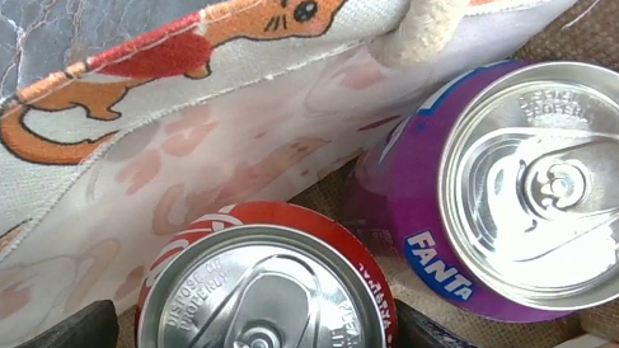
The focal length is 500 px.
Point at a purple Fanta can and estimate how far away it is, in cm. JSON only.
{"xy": [509, 191], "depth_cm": 10.7}
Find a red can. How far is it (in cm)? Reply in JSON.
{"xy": [266, 324], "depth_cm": 10.7}
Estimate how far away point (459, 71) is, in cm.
11.8
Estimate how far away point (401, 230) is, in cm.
12.0
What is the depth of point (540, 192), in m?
0.106
